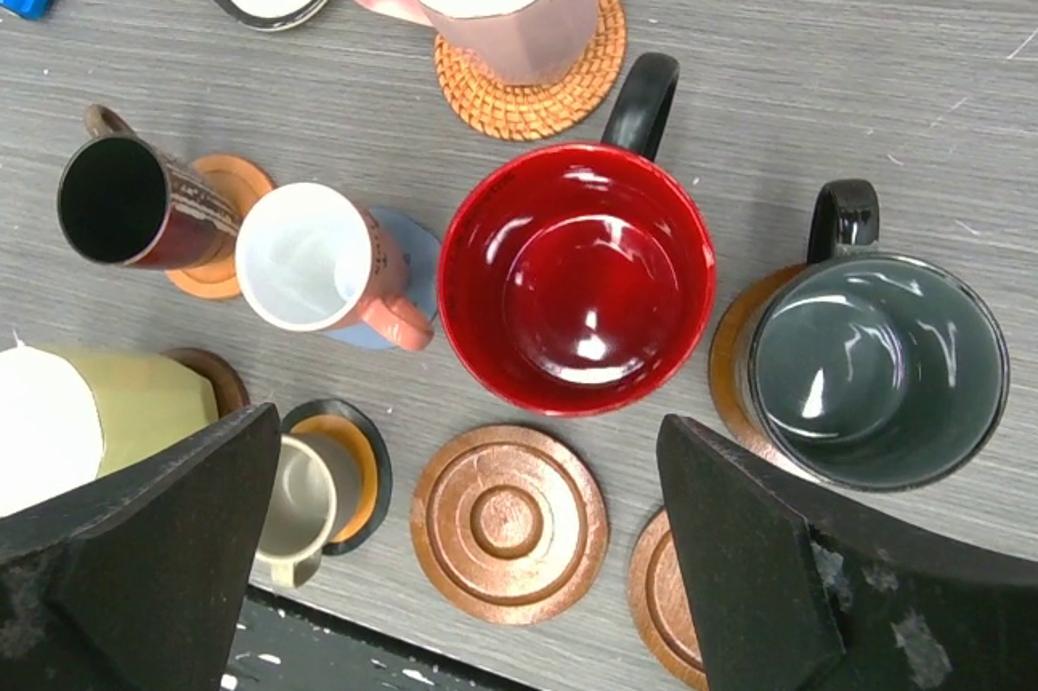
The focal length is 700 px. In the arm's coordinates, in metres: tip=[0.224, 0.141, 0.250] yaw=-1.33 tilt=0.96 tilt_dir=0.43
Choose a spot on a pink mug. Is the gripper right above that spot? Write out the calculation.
Pink mug: at (323, 271)
Spot straight below the gripper: (544, 408)
Offset right in the image: about -0.110 m
Offset up in the image: about 0.061 m
Image right, in the arm's axes = (cos(yaw), sin(yaw)) = (cos(-1.33), sin(-1.33)) = (0.238, -0.971)
Image up, in the arm's axes = (-sin(yaw), cos(yaw)) = (0.971, 0.238)
Move = offset right * image right + offset up * image up = -0.110 * (0.238, -0.971) + 0.061 * (0.971, 0.238) = (0.033, 0.121) m
New position = tip + move = (0.224, 0.141) + (0.033, 0.121) = (0.257, 0.262) m
Length of the move = sqrt(0.033^2 + 0.121^2) = 0.125 m
Lined up (within 0.02 m)? 0.125 >= 0.02, so no
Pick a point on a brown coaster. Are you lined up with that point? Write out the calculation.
Brown coaster: at (507, 513)
Spot straight below the gripper: (544, 408)
Offset right in the image: about -0.040 m
Offset up in the image: about -0.062 m
Image right, in the arm's axes = (cos(yaw), sin(yaw)) = (cos(-1.33), sin(-1.33)) = (0.238, -0.971)
Image up, in the arm's axes = (-sin(yaw), cos(yaw)) = (0.971, 0.238)
Move = offset right * image right + offset up * image up = -0.040 * (0.238, -0.971) + (-0.062) * (0.971, 0.238) = (-0.070, 0.024) m
New position = tip + move = (0.224, 0.141) + (-0.070, 0.024) = (0.154, 0.165) m
Length of the move = sqrt((-0.070)^2 + 0.024^2) = 0.074 m
Lined up (within 0.02 m)? 0.074 >= 0.02, so no
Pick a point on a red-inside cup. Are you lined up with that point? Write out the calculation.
Red-inside cup: at (578, 263)
Spot straight below the gripper: (544, 408)
Offset right in the image: about 0.001 m
Offset up in the image: about 0.071 m
Image right, in the arm's axes = (cos(yaw), sin(yaw)) = (cos(-1.33), sin(-1.33)) = (0.238, -0.971)
Image up, in the arm's axes = (-sin(yaw), cos(yaw)) = (0.971, 0.238)
Move = offset right * image right + offset up * image up = 0.001 * (0.238, -0.971) + 0.071 * (0.971, 0.238) = (0.069, 0.016) m
New position = tip + move = (0.224, 0.141) + (0.069, 0.016) = (0.293, 0.157) m
Length of the move = sqrt(0.069^2 + 0.016^2) = 0.071 m
Lined up (within 0.02 m)? 0.071 >= 0.02, so no
